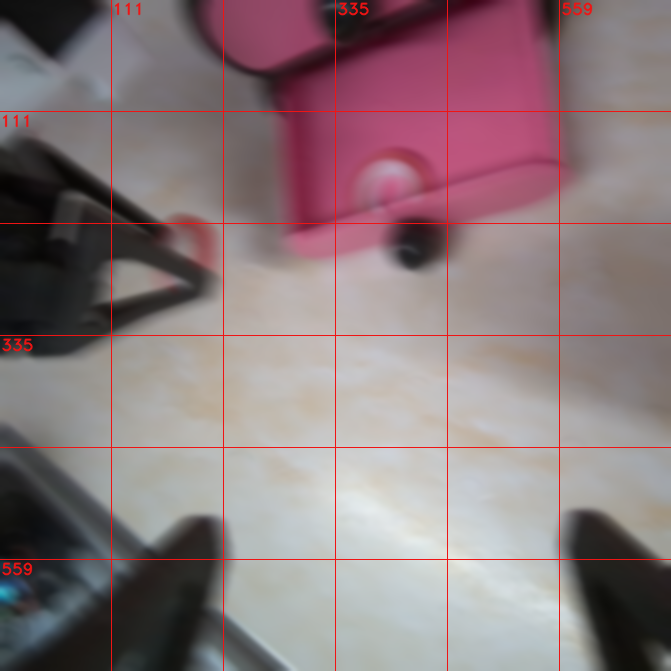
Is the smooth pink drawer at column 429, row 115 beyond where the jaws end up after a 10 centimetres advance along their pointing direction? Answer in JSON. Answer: {"value": true}
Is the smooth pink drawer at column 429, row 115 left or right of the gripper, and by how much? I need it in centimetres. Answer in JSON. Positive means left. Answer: {"left_cm": -2.6}
